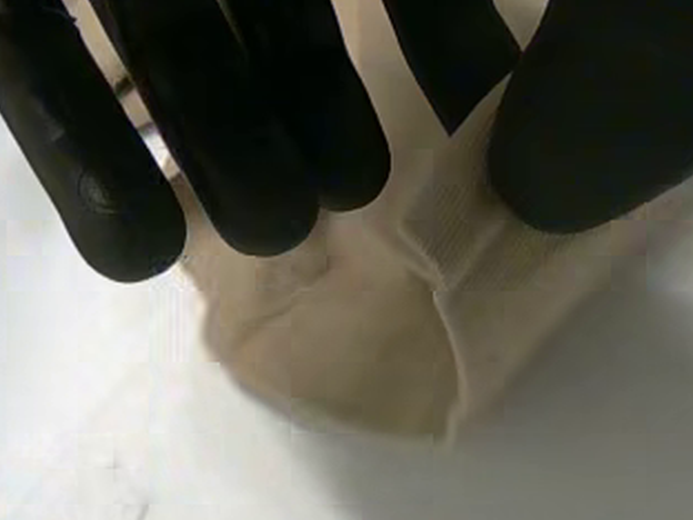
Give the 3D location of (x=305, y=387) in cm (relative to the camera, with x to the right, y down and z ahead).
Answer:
(-1.1, 3.4, 22.9)

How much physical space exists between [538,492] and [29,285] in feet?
0.83

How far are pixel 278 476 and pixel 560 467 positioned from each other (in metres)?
0.08

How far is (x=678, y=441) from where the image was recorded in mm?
166

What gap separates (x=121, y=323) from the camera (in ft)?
1.00

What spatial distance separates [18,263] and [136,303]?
0.328ft

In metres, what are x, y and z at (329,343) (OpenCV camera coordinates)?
(-0.004, 0.022, 0.230)

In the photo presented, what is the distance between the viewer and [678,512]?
0.520 feet

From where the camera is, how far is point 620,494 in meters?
0.17

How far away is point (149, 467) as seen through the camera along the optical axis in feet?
0.83

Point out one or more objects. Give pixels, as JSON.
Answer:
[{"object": "shorts", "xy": [363, 345]}]

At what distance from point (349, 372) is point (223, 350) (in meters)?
0.05

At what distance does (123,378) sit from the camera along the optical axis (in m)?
0.28

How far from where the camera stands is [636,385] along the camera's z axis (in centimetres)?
17.6

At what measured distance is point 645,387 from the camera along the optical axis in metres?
0.17
